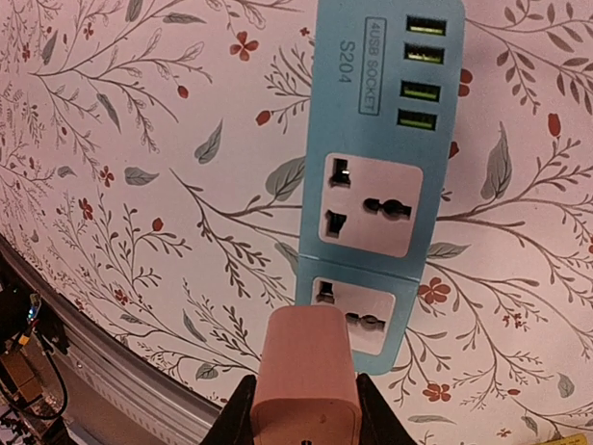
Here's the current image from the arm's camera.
Compared with the point at (265, 397), is the point at (53, 110) farther from the camera?
Yes
What's the camera's distance to the power strip at (377, 117)? Don't guess: give skip if it isn't shown.
10.1 centimetres
